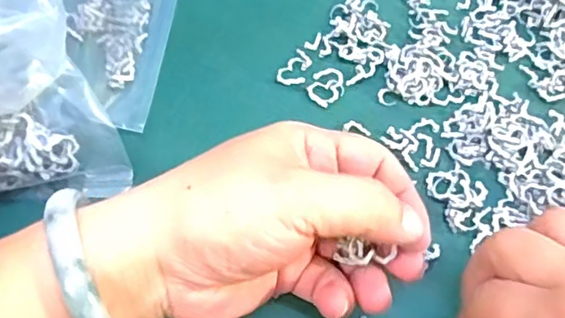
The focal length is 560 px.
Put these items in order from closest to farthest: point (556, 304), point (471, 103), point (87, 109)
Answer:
point (556, 304) < point (87, 109) < point (471, 103)

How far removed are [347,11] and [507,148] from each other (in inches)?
4.66

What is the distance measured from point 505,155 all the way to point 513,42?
7.8cm

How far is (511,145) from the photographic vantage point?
0.901 ft

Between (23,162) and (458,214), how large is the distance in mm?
205

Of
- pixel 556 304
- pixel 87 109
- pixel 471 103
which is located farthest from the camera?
pixel 471 103

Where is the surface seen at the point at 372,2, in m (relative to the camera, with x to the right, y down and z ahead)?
(0.053, -0.093, 0.329)

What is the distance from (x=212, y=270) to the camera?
184mm

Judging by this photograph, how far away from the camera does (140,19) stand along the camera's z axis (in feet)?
1.027

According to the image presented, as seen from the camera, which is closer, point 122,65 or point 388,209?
point 388,209

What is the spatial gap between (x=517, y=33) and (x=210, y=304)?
23.7 cm

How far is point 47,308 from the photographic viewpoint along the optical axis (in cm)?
18.0

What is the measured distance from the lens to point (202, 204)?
180 mm

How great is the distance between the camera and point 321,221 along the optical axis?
18.3 centimetres

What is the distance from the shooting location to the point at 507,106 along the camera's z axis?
294 millimetres

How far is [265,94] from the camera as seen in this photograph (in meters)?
0.298

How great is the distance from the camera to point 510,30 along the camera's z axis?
0.317 meters

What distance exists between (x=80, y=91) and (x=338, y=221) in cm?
14.5

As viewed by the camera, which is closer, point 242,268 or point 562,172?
point 242,268

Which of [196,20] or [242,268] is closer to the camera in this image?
[242,268]

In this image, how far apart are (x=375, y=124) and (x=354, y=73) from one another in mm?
34

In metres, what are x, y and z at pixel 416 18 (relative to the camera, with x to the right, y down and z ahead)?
(0.078, -0.082, 0.322)

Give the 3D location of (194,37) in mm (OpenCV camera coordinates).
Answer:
(-50, -69, 314)
